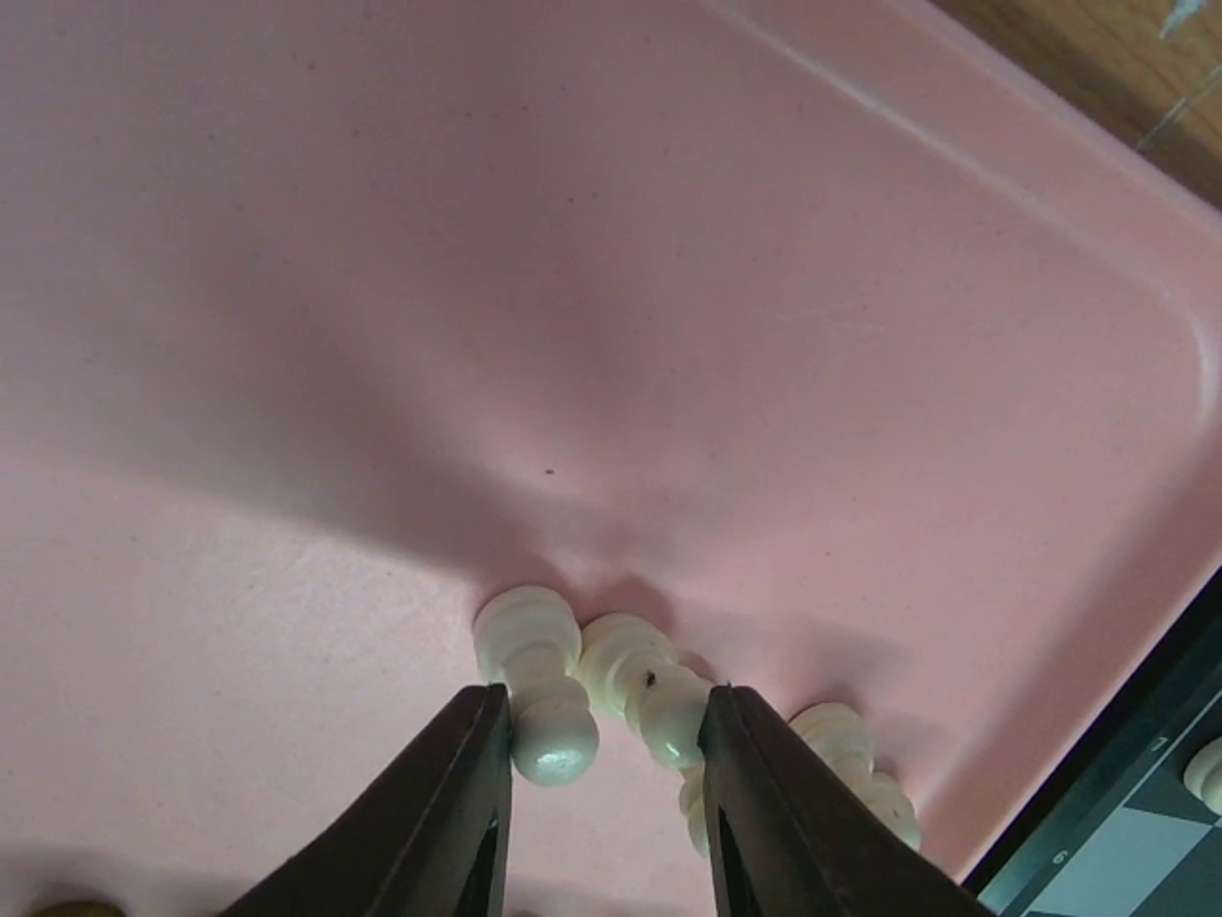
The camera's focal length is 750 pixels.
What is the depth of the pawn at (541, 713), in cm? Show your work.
Actual size ≈ 2.8 cm
Edges: (518, 587), (554, 784)
Size in pixels = √((554 - 518)² + (784 - 587)²) = 200 px
Depth = focal length · actual size / size in pixels = 750 · 2.8 / 200 = 10.5 cm
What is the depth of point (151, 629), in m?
0.102
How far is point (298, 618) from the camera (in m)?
0.106
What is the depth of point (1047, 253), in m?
0.108
